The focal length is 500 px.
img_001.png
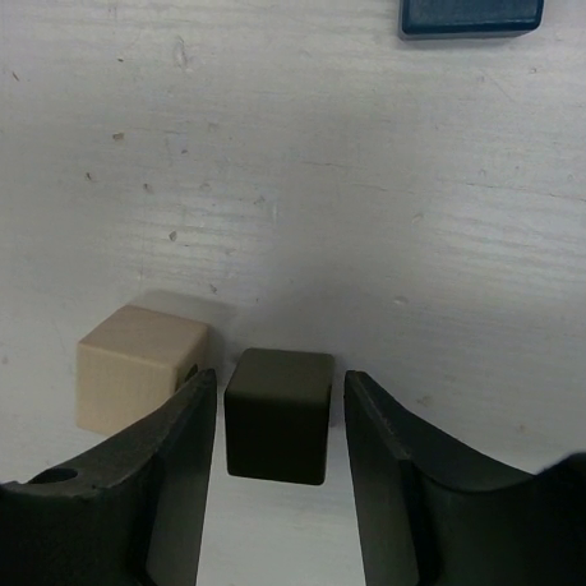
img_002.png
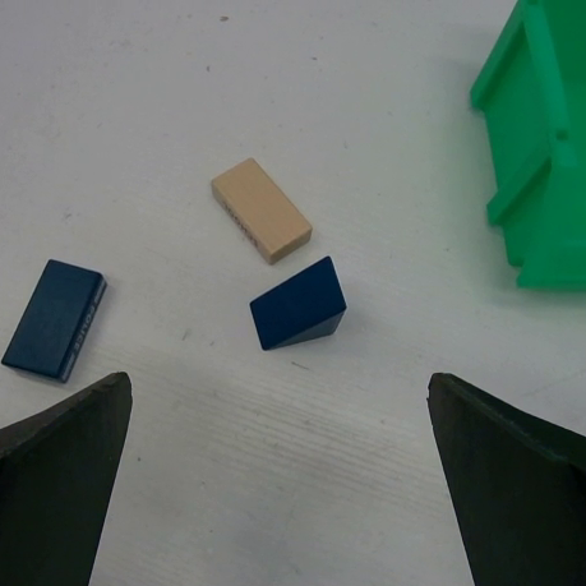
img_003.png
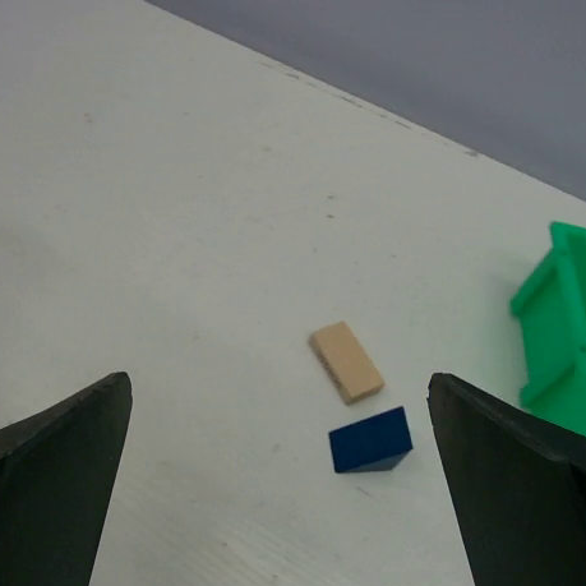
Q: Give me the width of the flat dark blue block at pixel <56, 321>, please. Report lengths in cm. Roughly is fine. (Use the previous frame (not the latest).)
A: ~3 cm
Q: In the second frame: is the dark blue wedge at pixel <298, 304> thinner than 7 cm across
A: yes
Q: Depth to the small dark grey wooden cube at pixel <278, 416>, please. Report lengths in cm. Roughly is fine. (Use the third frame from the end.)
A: ~13 cm
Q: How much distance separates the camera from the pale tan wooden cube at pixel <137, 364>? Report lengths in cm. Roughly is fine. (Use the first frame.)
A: ~14 cm
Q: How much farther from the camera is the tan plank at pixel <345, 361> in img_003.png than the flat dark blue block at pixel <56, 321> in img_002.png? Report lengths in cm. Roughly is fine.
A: 11 cm
